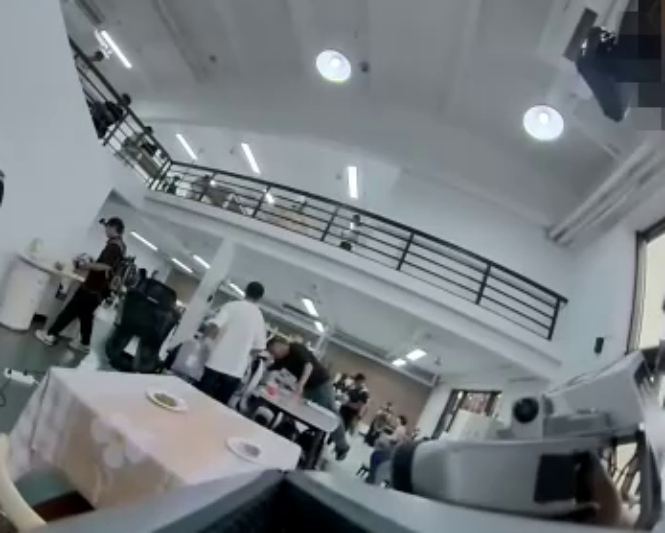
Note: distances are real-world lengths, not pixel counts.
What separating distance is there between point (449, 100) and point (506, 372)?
4415 millimetres

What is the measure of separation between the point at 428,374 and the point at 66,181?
696.3 centimetres

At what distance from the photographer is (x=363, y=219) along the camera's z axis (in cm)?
458.9

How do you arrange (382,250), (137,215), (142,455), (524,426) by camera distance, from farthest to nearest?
(137,215) > (382,250) > (142,455) > (524,426)

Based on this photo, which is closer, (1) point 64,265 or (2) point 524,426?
(2) point 524,426

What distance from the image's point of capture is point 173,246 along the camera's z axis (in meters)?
5.310

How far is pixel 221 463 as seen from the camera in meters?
0.586

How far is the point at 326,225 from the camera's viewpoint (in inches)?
178.17

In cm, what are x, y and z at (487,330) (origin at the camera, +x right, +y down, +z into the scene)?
(210.6, 78.6, 368.9)

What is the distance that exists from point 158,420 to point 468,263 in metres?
4.363

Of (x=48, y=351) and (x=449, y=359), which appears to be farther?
(x=449, y=359)

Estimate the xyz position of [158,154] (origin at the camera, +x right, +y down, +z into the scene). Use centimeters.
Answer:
(-336.4, -239.9, 516.7)

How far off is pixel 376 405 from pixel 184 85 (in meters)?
7.701

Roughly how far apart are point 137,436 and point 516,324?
14.302 ft

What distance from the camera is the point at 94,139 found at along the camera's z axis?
2.661 metres

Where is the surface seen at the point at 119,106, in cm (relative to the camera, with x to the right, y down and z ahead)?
(-339.4, -290.3, 396.7)

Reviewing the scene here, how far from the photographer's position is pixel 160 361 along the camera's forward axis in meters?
2.151

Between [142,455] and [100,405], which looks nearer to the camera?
[142,455]

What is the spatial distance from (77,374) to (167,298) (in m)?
1.635

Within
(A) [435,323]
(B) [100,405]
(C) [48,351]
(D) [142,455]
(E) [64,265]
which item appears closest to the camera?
(D) [142,455]

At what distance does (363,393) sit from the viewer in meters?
3.813

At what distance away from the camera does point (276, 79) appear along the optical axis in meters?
4.753

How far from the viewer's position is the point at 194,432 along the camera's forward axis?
0.682 metres
